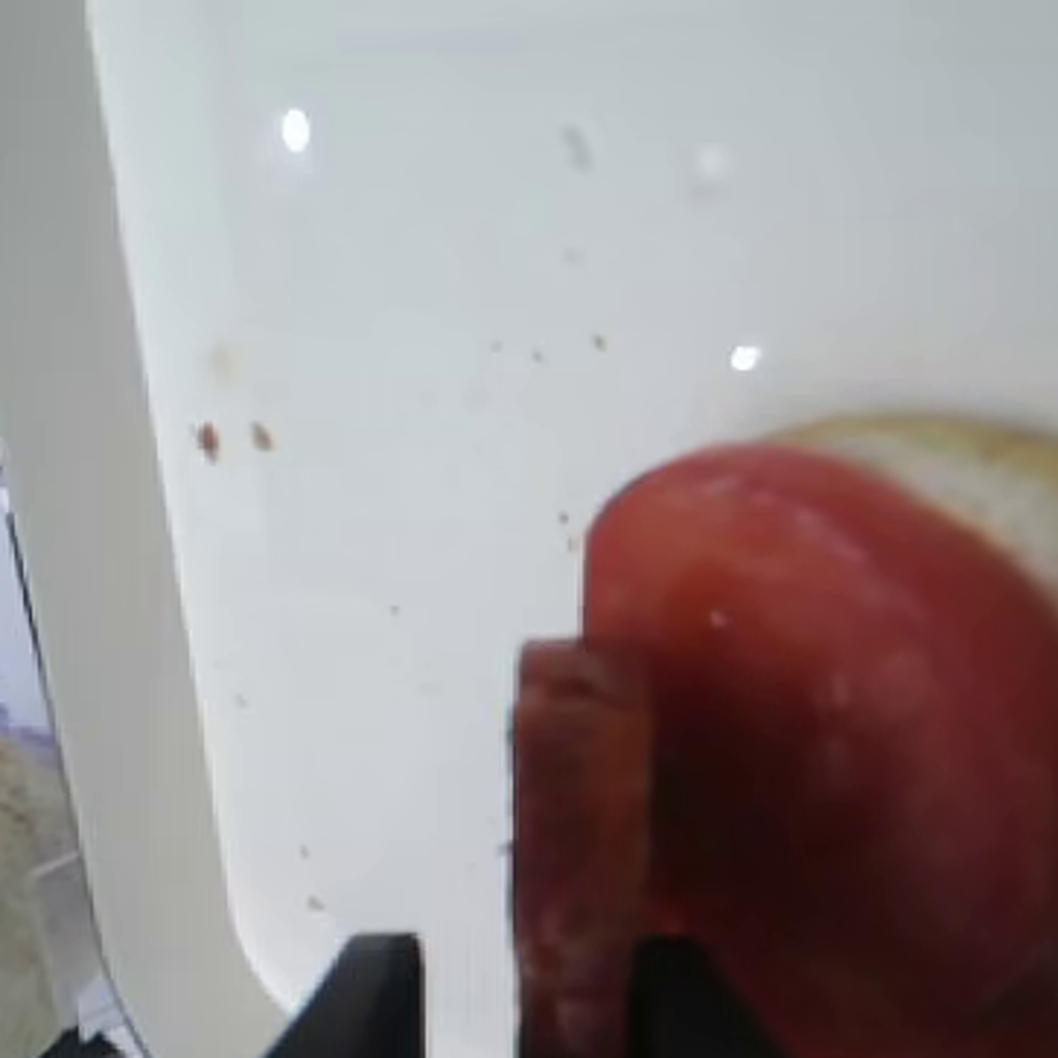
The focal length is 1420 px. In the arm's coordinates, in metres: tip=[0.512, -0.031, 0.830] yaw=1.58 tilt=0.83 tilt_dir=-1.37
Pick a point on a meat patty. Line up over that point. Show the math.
Meat patty: at (581, 977)
Spot straight below the gripper: (731, 817)
Offset right in the picture: about 0.015 m (measured in the arm's xy plane; from this camera angle, the point appears left of the landing spot)
Offset up in the picture: about 0.013 m (measured in the arm's xy plane; from this camera angle, the point appears below the landing spot)
Picture right, in the arm's axes = (cos(yaw), sin(yaw)) = (cos(1.58), sin(1.58)) = (-0.009, 1.000)
Picture up, in the arm's axes = (-sin(yaw), cos(yaw)) = (-1.000, -0.009)
Move = offset right * picture right + offset up * picture up = 0.015 * (-0.009, 1.000) + 0.013 * (-1.000, -0.009) = (-0.013, 0.015) m
Goal = tip + move = (0.512, -0.031) + (-0.013, 0.015) = (0.499, -0.016) m
Distance to move = sqrt((-0.013)^2 + 0.015^2) = 0.01985 m
Lined up to begin with (within 0.02 m)? 0.01985 < 0.02, so yes
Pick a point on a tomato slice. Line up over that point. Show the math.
Tomato slice: at (872, 878)
Spot straight below the gripper: (731, 817)
Offset right in the picture: about 0.015 m
Offset up in the picture: about 0.001 m
Picture right, in the arm's axes = (cos(yaw), sin(yaw)) = (cos(1.58), sin(1.58)) = (-0.009, 1.000)
Picture up, in the arm's axes = (-sin(yaw), cos(yaw)) = (-1.000, -0.009)
Move = offset right * picture right + offset up * picture up = 0.015 * (-0.009, 1.000) + 0.001 * (-1.000, -0.009) = (-0.001, 0.015) m
Goal = tip + move = (0.512, -0.031) + (-0.001, 0.015) = (0.511, -0.016) m
Distance to move = sqrt((-0.001)^2 + 0.015^2) = 0.015 m
Lined up to begin with (within 0.02 m)? 0.015 < 0.02, so yes
